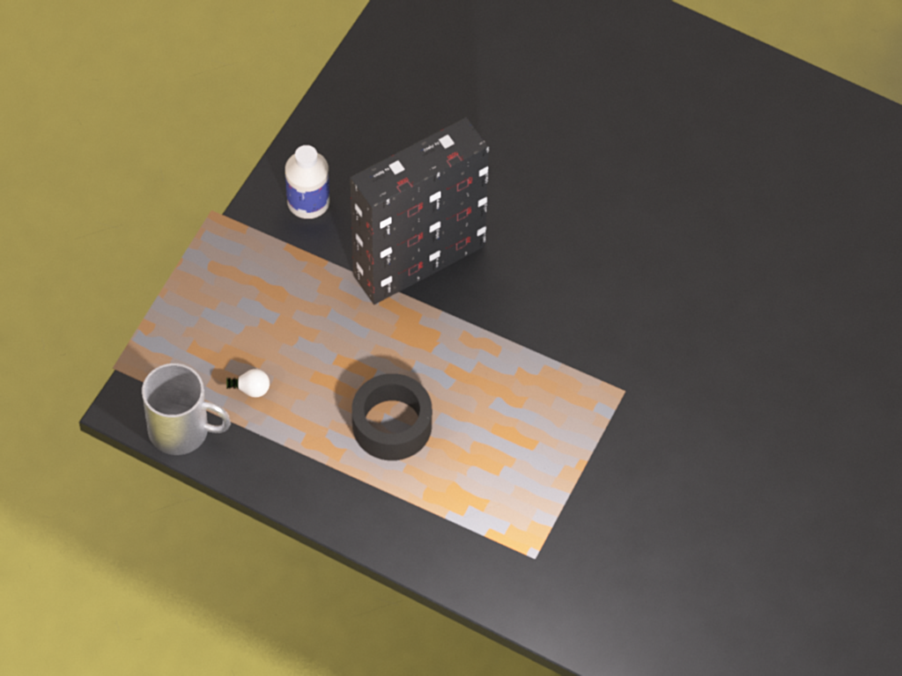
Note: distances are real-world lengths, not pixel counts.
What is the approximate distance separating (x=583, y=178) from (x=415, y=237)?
0.322 m

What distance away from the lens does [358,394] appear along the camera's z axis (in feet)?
15.176

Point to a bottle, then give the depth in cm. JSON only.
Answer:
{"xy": [307, 183], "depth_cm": 474.3}

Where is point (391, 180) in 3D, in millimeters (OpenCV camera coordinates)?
(-79, -209, 4542)

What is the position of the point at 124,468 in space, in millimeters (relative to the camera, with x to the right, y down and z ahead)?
(-523, 209, 5472)

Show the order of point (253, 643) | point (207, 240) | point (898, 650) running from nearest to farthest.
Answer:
point (898, 650) → point (207, 240) → point (253, 643)

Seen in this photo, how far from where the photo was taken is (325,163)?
475.9 cm

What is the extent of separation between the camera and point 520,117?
16.093 ft

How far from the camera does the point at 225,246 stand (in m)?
4.794

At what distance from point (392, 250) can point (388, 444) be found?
27.0 centimetres

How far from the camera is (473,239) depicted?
4.761 meters

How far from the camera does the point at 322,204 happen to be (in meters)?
4.803

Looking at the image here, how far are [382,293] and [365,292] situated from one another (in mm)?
30

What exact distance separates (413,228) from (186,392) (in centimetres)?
38.0

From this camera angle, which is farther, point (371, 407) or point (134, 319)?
point (134, 319)

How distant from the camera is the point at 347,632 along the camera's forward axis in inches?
210.06

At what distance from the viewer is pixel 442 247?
15.512 ft

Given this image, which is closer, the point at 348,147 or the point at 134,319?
the point at 348,147
